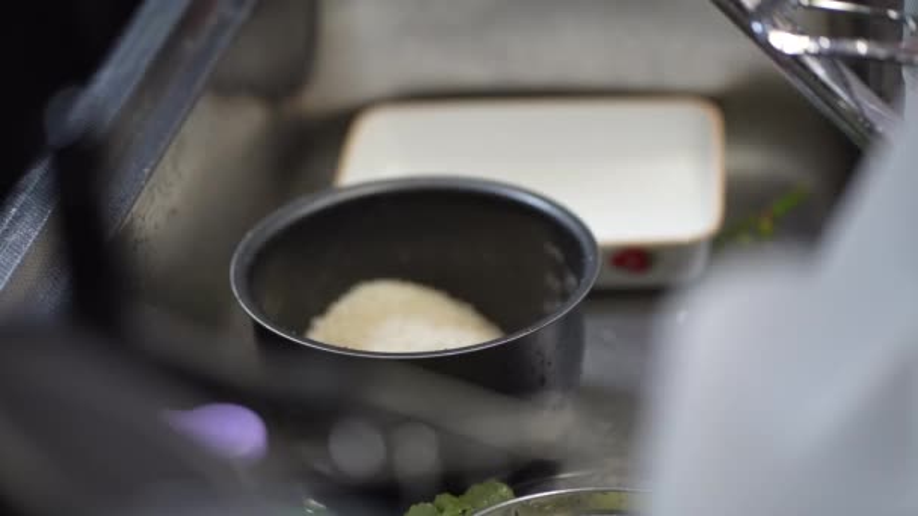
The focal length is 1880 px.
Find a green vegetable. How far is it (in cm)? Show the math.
Position in the image: (763, 219)
Opposite edges: (717, 246), (808, 190)
Apparent size = sqrt((808 - 717)^2 + (246 - 190)^2) = 107 px
True size ≈ 5.9 cm
Depth = focal length * true size / apparent size = 1880 * 5.9 / 107 = 103.7 cm
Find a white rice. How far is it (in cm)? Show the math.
Position in the image: (400, 320)
Opposite edges: (316, 317), (499, 328)
Apparent size = sqrt((499 - 316)^2 + (328 - 317)^2) = 183 px
True size ≈ 8.5 cm
Depth = focal length * true size / apparent size = 1880 * 8.5 / 183 = 87.3 cm
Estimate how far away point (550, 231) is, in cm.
87.1
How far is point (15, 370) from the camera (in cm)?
67.9
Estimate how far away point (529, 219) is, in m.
0.880
